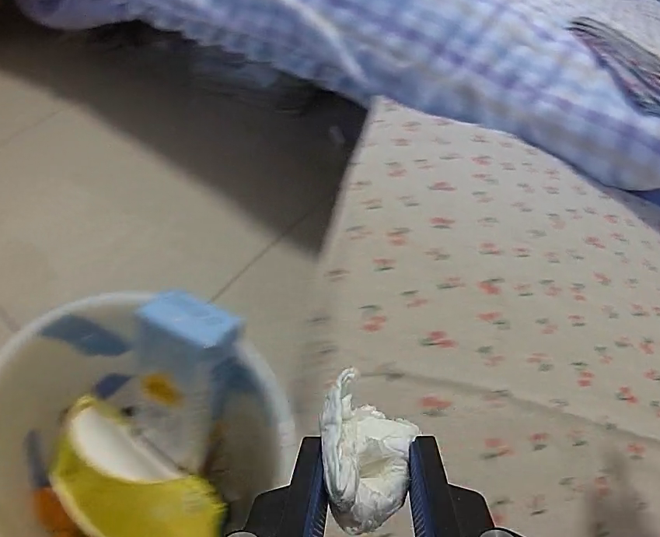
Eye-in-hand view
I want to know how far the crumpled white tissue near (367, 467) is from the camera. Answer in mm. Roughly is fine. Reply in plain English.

It's roughly 102 mm from the lens.

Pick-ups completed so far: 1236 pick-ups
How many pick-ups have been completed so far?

So far, 1236 pick-ups have been completed.

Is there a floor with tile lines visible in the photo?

Yes, a tiled floor is visible.

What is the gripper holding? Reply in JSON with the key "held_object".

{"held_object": "crumpled white tissue"}

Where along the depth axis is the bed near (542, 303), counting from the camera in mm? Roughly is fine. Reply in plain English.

319 mm, roughly.

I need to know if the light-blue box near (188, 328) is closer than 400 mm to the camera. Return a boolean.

true

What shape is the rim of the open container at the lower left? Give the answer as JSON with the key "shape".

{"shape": "round"}

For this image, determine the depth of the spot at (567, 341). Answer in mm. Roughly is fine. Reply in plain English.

Depth: 302 mm.

